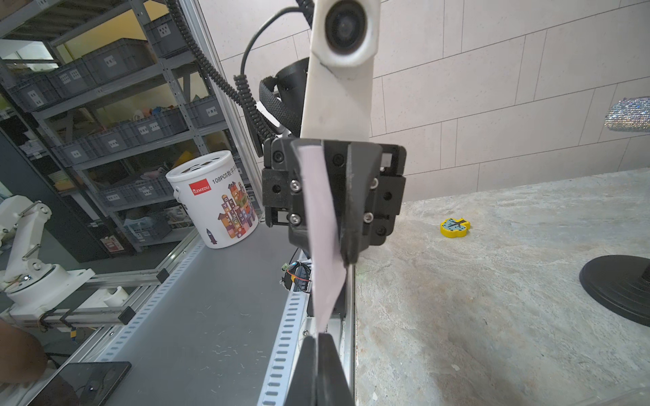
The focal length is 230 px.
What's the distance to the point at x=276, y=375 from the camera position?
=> 344 millimeters
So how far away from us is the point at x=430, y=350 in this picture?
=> 321 millimeters
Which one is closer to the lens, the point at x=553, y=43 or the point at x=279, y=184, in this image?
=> The point at x=279, y=184
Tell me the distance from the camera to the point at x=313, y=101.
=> 148 millimeters
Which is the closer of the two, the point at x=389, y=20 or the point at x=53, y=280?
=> The point at x=389, y=20
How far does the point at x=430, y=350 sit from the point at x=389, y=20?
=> 613 millimeters
